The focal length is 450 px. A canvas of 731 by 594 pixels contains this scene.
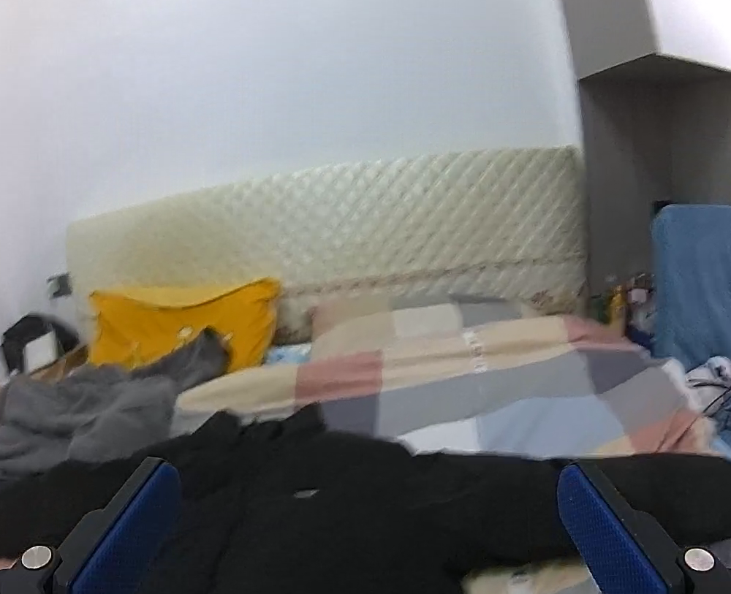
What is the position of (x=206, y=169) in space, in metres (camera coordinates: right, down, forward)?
(-0.513, -0.419, 1.355)

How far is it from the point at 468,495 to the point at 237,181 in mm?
1125

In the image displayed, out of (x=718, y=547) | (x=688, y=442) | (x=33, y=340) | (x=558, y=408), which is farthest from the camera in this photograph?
(x=33, y=340)

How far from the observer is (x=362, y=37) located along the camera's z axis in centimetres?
125.6

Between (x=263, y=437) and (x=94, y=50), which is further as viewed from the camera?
(x=94, y=50)

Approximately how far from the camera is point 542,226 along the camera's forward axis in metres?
1.291

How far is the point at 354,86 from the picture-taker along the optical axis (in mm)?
1294

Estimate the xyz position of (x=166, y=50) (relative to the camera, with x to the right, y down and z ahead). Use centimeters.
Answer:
(-67.3, -85.9, 126.1)

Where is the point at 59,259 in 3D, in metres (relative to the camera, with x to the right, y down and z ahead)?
(-1.177, -0.169, 1.440)

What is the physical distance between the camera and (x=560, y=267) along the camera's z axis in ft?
4.329

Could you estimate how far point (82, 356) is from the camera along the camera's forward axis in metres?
1.464

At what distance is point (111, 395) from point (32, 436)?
0.741ft

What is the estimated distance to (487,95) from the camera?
50.89 inches

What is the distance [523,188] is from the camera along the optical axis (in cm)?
127.1

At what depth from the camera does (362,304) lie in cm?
127.1

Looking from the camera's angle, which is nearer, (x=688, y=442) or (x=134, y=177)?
(x=688, y=442)

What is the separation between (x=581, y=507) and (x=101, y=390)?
1.103 m

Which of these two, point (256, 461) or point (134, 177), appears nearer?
point (256, 461)

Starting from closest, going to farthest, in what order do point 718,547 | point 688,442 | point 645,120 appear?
point 718,547 < point 688,442 < point 645,120

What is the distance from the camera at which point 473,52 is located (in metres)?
1.260

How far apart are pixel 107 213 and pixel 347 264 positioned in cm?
83.4

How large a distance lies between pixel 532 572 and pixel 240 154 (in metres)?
1.339

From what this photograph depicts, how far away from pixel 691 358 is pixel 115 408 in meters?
1.375
